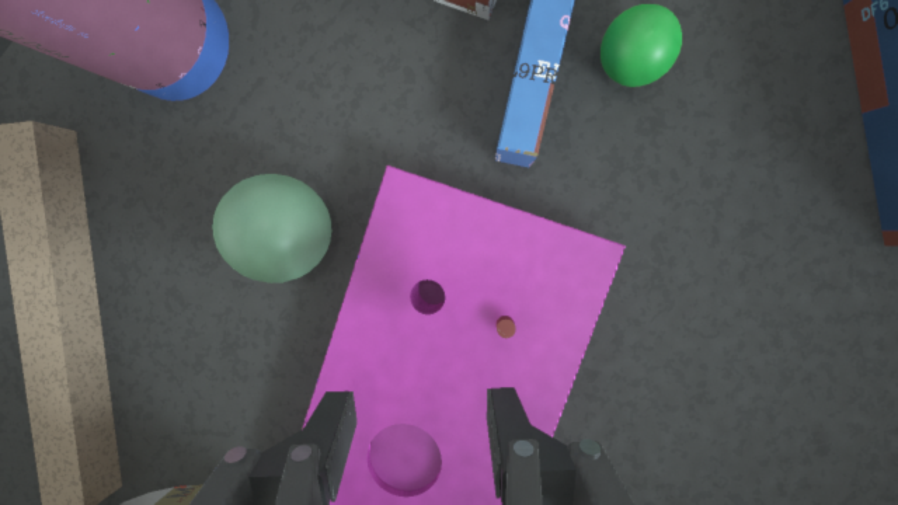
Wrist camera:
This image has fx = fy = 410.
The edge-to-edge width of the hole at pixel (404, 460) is 3.0 cm.
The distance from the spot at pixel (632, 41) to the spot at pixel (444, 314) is 11.9 cm.
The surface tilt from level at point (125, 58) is 90°.
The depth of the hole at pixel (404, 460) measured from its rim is 0.4 cm.
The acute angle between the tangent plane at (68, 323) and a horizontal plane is 90°.
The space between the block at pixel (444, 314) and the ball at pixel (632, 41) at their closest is 5.9 cm.
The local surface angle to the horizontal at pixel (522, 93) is 0°.
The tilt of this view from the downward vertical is 6°.
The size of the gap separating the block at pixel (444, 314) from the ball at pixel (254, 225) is 1.4 cm.
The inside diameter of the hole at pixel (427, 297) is 1.4 cm.
